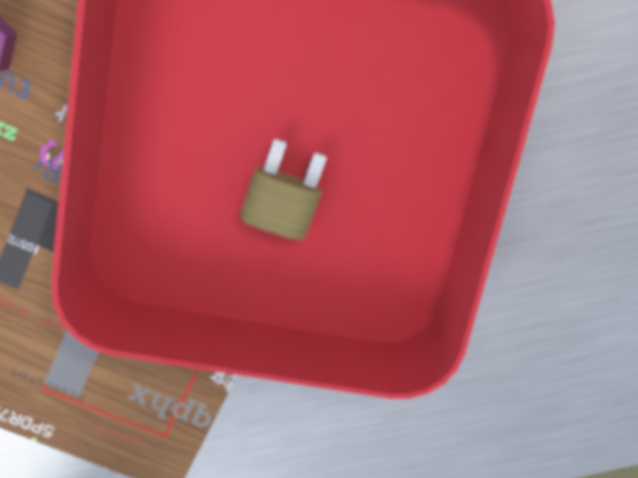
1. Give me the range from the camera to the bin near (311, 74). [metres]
It's 0.382 metres away.
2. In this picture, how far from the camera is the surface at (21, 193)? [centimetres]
40.1 centimetres.
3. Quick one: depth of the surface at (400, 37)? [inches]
The surface at (400, 37) sits about 14.8 inches away.
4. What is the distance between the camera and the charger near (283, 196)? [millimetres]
Around 380 millimetres.
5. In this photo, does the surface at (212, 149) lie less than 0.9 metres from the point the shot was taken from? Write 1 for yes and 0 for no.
1
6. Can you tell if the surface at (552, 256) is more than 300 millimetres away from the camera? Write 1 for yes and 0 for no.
1
